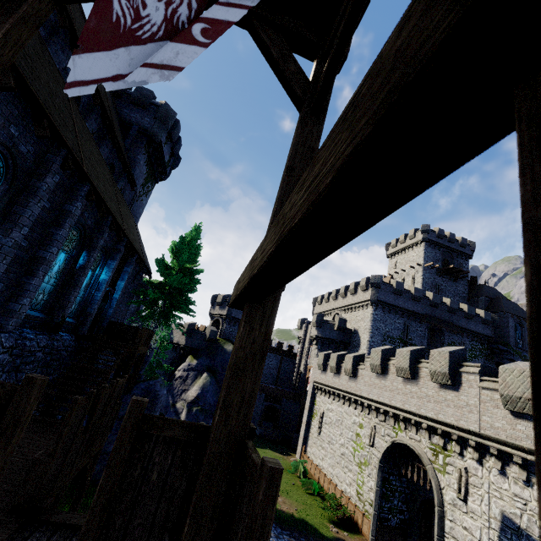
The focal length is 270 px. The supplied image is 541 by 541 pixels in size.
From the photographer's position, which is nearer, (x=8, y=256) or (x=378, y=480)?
(x=8, y=256)

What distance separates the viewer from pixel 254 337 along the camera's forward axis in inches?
112

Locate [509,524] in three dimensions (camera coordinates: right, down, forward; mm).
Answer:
(9966, 10601, 11289)

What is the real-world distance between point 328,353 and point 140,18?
101 feet

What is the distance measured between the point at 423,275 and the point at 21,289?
51.2 meters

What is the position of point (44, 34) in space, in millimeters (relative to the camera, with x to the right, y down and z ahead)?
(-8888, -9287, 10633)

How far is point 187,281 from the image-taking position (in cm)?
2128

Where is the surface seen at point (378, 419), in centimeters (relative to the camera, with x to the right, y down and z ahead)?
(811, 1122, 2034)

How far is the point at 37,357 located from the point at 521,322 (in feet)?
189

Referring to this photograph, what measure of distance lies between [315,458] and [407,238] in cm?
4249

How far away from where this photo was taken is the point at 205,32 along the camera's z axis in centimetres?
309

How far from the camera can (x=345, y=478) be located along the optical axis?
21.9 m

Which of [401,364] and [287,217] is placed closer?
[287,217]

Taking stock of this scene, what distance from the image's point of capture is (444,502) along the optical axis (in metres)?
14.0

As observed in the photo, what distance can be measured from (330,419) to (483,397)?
53.4 feet

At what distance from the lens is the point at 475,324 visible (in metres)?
39.3

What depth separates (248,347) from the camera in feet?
9.17

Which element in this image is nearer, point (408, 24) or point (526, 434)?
point (408, 24)

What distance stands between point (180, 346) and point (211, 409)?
1103cm

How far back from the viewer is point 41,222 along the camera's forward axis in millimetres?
9383

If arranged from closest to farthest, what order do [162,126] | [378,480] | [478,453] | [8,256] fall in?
[8,256] → [478,453] → [378,480] → [162,126]

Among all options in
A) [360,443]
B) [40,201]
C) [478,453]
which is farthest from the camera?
[360,443]

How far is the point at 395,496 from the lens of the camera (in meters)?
18.5
